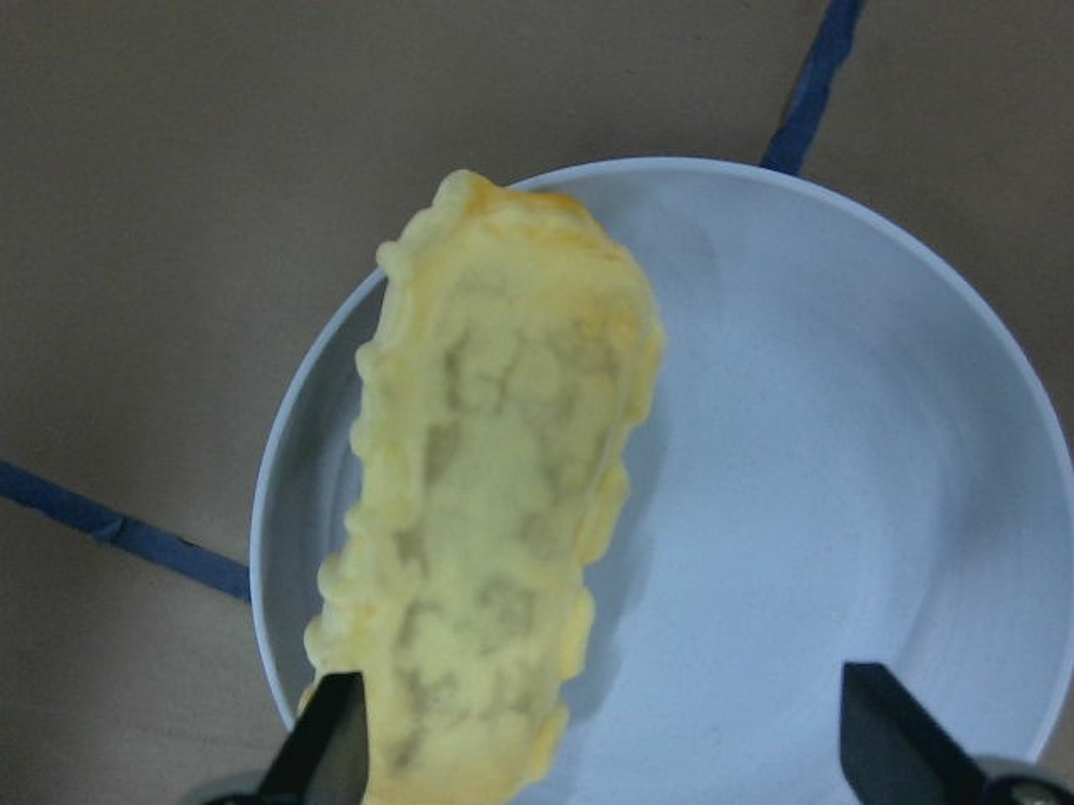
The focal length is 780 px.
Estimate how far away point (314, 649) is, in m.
0.172
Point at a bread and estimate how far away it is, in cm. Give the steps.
Pixel: (495, 505)
Edge pixels: (363, 476), (613, 529)
Size in the image = sqrt((613 - 363)^2 + (529 - 476)^2) = 256 px
Real size: about 5.8 cm
Depth = focal length * real size / size in the image = 780 * 5.8 / 256 = 17.7 cm
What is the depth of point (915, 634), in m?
0.208
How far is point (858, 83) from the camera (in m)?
0.204
